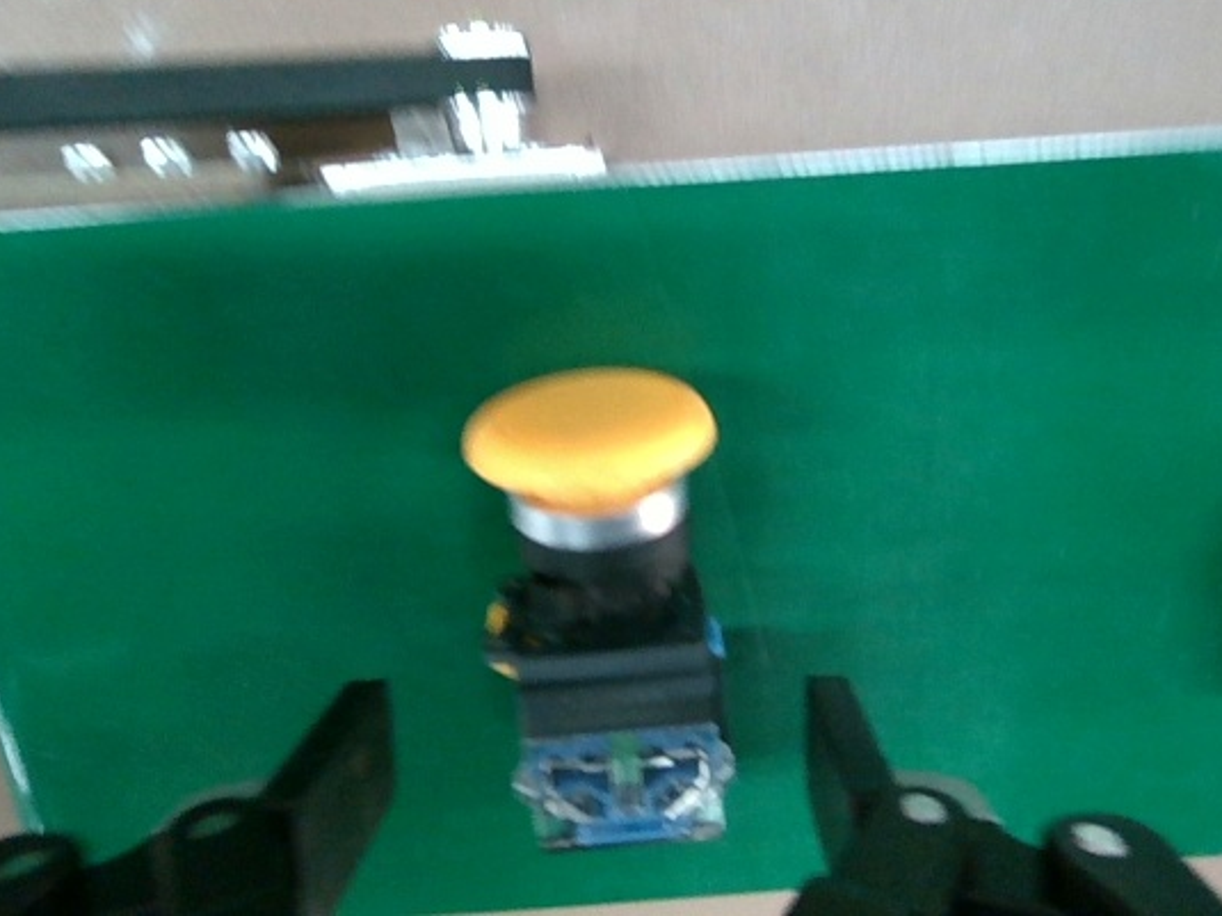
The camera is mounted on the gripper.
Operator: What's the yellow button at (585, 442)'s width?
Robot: 40 mm
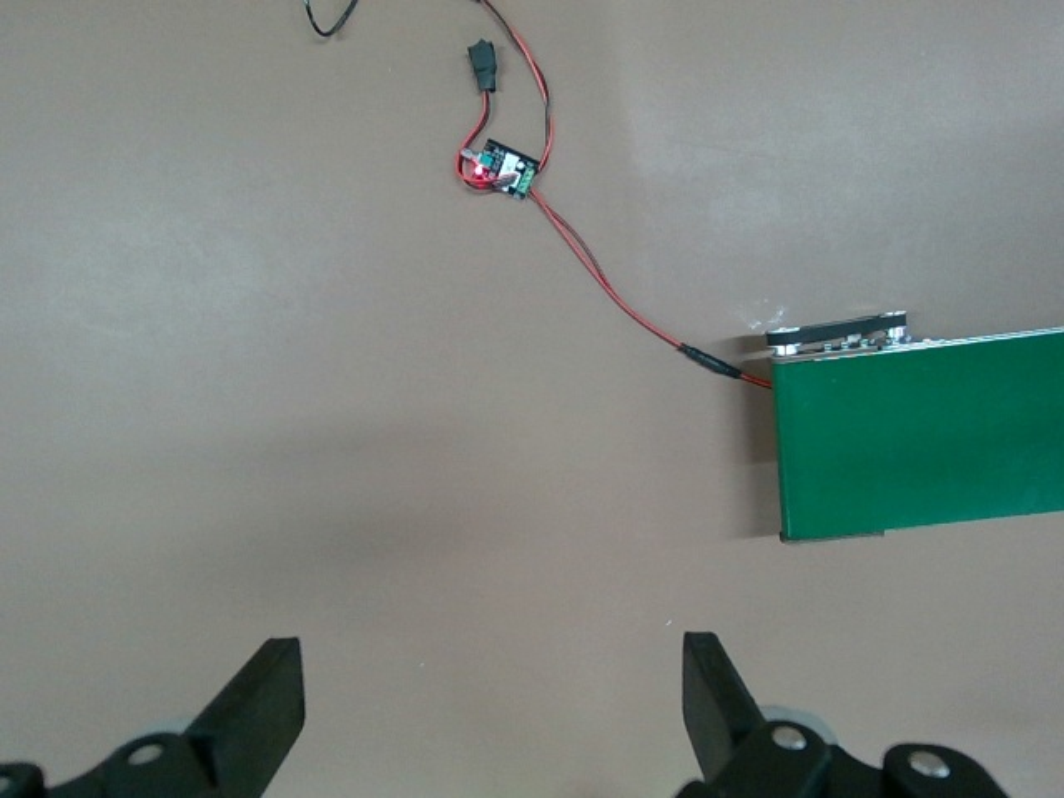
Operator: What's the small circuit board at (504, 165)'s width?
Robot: 33 mm
